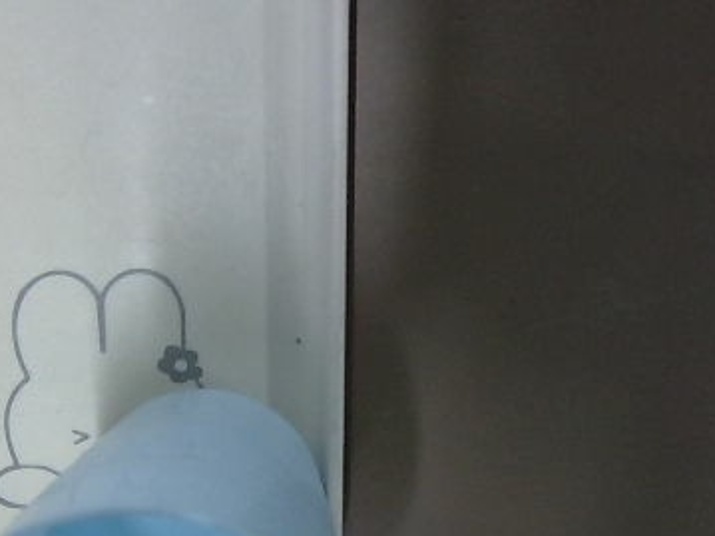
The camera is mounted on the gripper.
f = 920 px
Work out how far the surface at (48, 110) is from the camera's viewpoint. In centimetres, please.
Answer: Its depth is about 21.1 cm.
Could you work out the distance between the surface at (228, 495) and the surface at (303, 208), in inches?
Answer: The distance is about 3.0 in.
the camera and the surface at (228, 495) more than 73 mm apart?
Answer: Yes.
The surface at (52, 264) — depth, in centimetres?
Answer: Around 22.0 cm.
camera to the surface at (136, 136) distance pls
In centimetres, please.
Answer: That's 21.3 cm.
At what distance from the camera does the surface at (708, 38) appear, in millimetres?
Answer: Roughly 212 mm.
